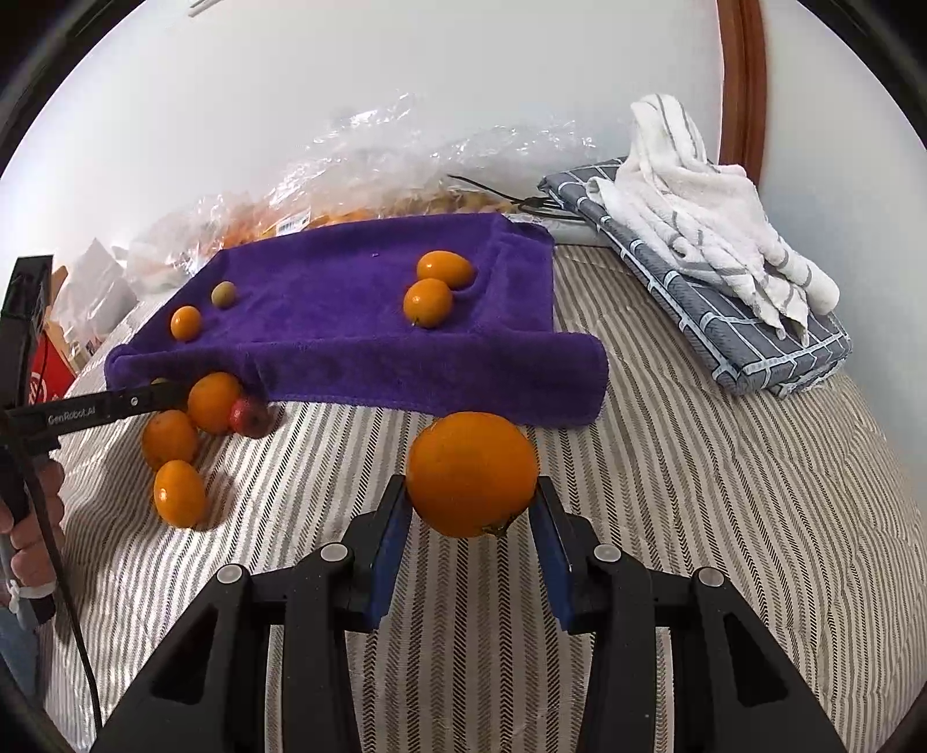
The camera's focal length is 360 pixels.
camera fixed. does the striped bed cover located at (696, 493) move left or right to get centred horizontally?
left
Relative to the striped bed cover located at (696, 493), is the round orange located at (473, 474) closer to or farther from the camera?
closer
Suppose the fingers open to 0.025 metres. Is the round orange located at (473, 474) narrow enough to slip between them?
no
